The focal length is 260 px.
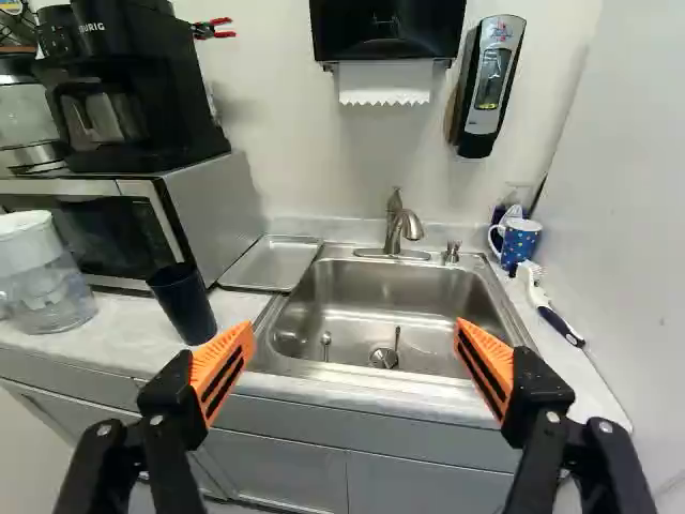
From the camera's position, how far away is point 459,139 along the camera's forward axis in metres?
0.684

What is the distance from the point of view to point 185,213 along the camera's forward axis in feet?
1.883

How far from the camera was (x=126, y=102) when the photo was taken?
555mm

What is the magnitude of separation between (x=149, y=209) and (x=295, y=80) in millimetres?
530

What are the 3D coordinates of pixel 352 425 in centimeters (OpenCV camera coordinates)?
(-0.4, 30.1, 49.3)

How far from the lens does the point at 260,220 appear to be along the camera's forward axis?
92.8 cm

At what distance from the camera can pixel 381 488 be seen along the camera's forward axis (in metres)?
0.606

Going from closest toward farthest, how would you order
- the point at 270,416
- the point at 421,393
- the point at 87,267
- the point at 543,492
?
the point at 543,492 < the point at 421,393 < the point at 270,416 < the point at 87,267

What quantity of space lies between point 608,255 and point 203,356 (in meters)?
0.679

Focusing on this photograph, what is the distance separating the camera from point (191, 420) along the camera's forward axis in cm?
11.3

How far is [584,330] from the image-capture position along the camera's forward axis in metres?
0.533

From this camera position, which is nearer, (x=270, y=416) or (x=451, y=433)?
(x=451, y=433)

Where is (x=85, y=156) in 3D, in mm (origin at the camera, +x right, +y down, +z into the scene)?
(-633, -268, 576)

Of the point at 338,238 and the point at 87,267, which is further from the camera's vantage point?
the point at 338,238

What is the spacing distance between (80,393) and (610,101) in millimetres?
1357

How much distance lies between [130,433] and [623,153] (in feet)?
2.496

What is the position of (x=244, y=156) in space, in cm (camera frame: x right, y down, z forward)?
(-34.4, -35.5, 78.9)

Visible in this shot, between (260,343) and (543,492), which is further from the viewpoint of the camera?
(260,343)

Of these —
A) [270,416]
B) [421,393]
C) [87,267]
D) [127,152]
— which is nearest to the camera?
[421,393]

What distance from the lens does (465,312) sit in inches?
31.81

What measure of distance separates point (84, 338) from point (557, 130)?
1.299 meters

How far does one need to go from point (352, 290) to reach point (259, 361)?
428 millimetres

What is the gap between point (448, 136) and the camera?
0.749 metres
